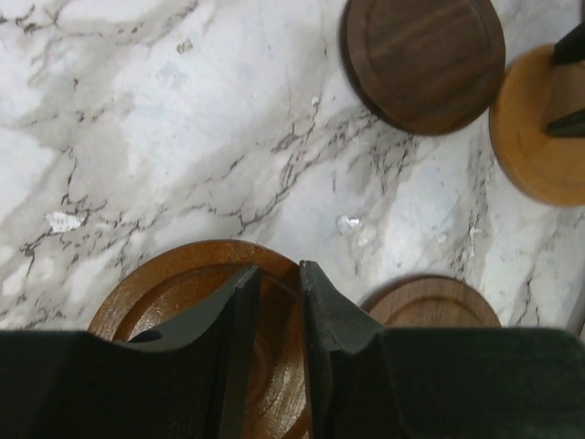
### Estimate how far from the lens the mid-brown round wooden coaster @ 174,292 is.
It's about 14.5 cm away.

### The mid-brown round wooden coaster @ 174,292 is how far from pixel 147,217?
Approximately 3.4 cm.

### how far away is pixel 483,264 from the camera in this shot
About 18.8 cm from the camera.

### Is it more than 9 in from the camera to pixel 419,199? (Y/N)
N

